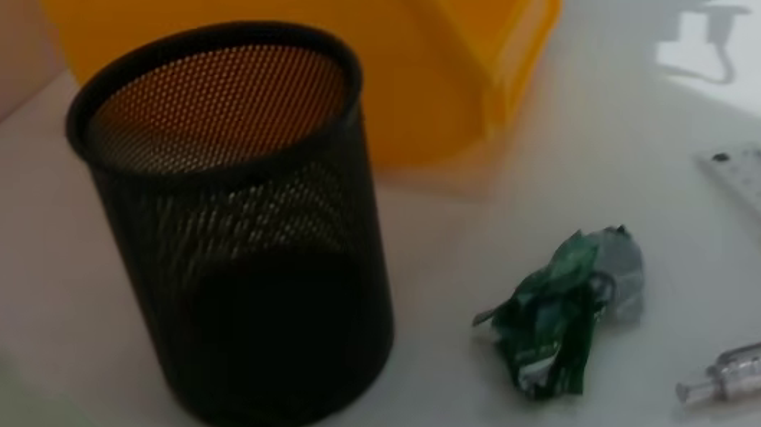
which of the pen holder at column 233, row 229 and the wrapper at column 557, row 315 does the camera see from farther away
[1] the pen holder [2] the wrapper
[2] the wrapper
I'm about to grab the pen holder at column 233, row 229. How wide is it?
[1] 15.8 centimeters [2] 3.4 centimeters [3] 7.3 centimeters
[3] 7.3 centimeters
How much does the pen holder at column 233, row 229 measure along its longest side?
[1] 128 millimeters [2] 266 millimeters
[1] 128 millimeters
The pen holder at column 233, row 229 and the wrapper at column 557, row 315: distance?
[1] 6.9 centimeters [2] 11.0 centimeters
[2] 11.0 centimeters
